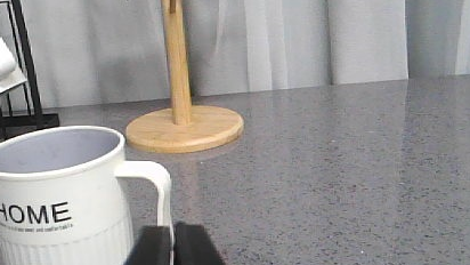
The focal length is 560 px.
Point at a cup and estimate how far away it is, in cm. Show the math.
Location: (65, 225)
Opposite edges: (1, 242), (170, 199)
Span in the image = sqrt((170 - 1)**2 + (242 - 199)**2) = 174 px
Real span ~ 10.0 cm
Depth = focal length * real span / span in the image = 560 * 10.0 / 174 = 32.2 cm
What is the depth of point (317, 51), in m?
0.77
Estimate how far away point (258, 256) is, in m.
0.38
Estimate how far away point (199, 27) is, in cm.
76.3
